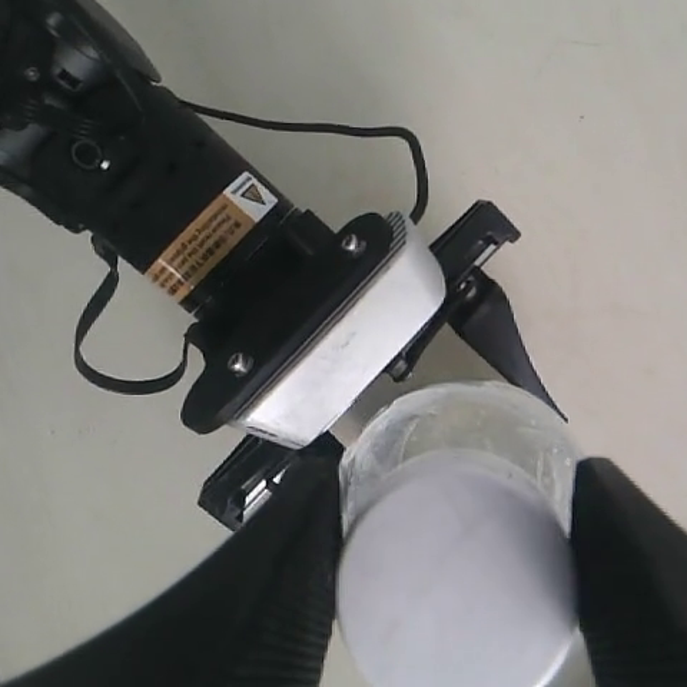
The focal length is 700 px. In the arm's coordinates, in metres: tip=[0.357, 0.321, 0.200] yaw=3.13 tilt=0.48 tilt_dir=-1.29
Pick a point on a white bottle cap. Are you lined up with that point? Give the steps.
White bottle cap: at (457, 583)
Spot straight below the gripper: (458, 514)
Offset right in the picture ~ 0.003 m
Offset up in the picture ~ -0.003 m
Picture right, in the arm's axes = (cos(yaw), sin(yaw)) = (cos(3.13), sin(3.13)) = (-1.000, 0.012)
Picture up, in the arm's axes = (-sin(yaw), cos(yaw)) = (-0.012, -1.000)
Move = offset right * picture right + offset up * picture up = 0.003 * (-1.000, 0.012) + (-0.003) * (-0.012, -1.000) = (-0.003, 0.003) m
Target = tip + move = (0.357, 0.321) + (-0.003, 0.003) = (0.354, 0.324) m
Length of the move = sqrt((-0.003)**2 + 0.003**2) = 0.004 m
Lined up (within 0.02 m)? 0.004 < 0.02, so yes
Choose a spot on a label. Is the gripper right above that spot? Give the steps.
Label: at (246, 201)
Spot straight below the gripper: (458, 514)
Offset right in the picture ~ -0.090 m
Offset up in the picture ~ 0.087 m
Picture right, in the arm's axes = (cos(yaw), sin(yaw)) = (cos(3.13), sin(3.13)) = (-1.000, 0.012)
Picture up, in the arm's axes = (-sin(yaw), cos(yaw)) = (-0.012, -1.000)
Move = offset right * picture right + offset up * picture up = -0.090 * (-1.000, 0.012) + 0.087 * (-0.012, -1.000) = (0.089, -0.088) m
Target = tip + move = (0.357, 0.321) + (0.089, -0.088) = (0.446, 0.233) m
Length of the move = sqrt(0.089**2 + (-0.088)**2) = 0.125 m
Lined up (within 0.02 m)? 0.125 >= 0.02, so no
